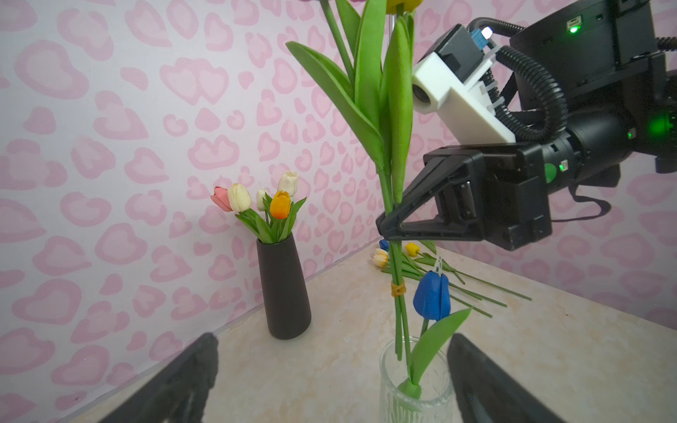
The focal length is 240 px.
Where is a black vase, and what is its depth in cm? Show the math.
Location: (283, 282)
Opposite edges: (276, 243), (292, 338)
Size in pixels = √((292 - 276)² + (338 - 243)²) = 96 px
Physical size ≈ 20.3 cm
Depth = focal length · physical size / size in pixels = 240 · 20.3 / 96 = 50.8 cm
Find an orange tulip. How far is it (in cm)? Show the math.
Location: (280, 204)
Opposite edges: (278, 219), (282, 191)
Size in pixels = √((282 - 278)² + (219 - 191)²) = 28 px
Physical size ≈ 4.2 cm
Depth = focal length · physical size / size in pixels = 240 · 4.2 / 28 = 36.0 cm
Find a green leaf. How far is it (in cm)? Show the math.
Location: (431, 341)
Opposite edges: (409, 374), (454, 312)
Size in pixels = √((454 - 409)² + (374 - 312)²) = 77 px
Physical size ≈ 6.8 cm
Depth = focal length · physical size / size in pixels = 240 · 6.8 / 77 = 21.2 cm
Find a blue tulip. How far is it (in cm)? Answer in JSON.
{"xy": [433, 300], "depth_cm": 22.0}
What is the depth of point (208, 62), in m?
0.466
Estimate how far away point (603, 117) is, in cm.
17.7
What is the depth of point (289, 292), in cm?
47.4
